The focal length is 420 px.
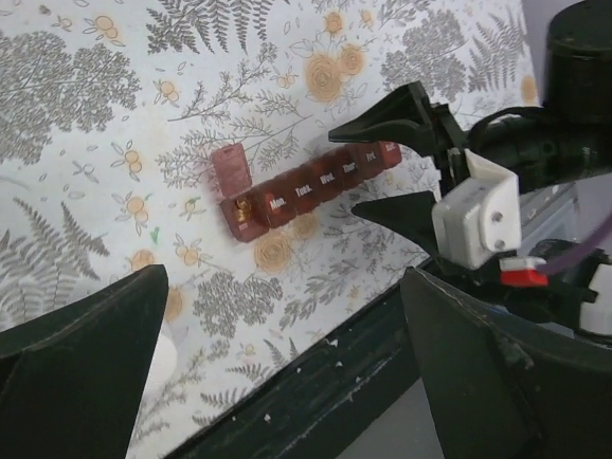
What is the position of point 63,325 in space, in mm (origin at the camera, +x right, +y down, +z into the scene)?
(-53, 21, 87)

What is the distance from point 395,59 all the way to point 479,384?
1.387ft

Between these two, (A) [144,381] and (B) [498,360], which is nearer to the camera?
(B) [498,360]

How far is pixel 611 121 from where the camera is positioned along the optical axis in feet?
0.867

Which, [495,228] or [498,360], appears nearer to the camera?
[498,360]

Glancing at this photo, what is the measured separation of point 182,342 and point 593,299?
1.245 ft

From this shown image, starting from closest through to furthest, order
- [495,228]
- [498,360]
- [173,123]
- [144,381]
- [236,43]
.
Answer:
1. [498,360]
2. [144,381]
3. [495,228]
4. [173,123]
5. [236,43]

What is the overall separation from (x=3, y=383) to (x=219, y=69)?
0.319 m

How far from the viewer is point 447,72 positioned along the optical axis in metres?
0.498

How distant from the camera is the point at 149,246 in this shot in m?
0.318

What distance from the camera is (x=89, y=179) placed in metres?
0.290

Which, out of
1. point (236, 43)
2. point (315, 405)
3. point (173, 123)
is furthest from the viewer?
point (315, 405)

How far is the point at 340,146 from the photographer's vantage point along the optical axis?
1.354 feet

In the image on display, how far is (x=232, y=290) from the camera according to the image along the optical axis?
36.0 cm

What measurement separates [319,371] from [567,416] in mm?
382

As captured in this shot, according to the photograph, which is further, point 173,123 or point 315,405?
point 315,405

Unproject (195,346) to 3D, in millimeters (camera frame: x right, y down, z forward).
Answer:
(-93, 98, 345)

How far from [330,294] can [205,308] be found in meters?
0.132

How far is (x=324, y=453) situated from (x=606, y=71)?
40.6 cm

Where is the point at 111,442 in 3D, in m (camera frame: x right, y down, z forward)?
(-0.049, 0.053, 0.101)

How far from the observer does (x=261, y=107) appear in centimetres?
36.3

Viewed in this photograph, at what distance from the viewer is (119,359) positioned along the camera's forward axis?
10.5cm

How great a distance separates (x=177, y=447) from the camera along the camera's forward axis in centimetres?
34.4
